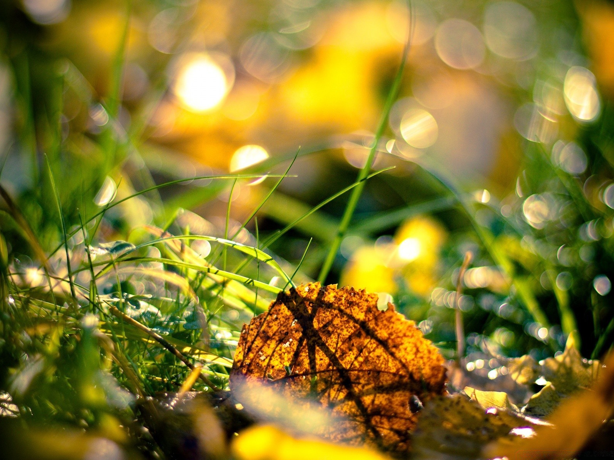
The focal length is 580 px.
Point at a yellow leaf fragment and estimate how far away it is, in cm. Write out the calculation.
Location: (344, 362)
Opposite edges: (251, 321), (444, 393)
Apparent span = √((444 − 251)² + (393 − 321)²) = 206 px
True span ≈ 5.0 cm
Depth = focal length × true span / apparent span = 580 × 5.0 / 206 = 14.1 cm
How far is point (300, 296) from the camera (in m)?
0.143
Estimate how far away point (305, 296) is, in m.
0.143
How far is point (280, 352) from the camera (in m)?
0.143
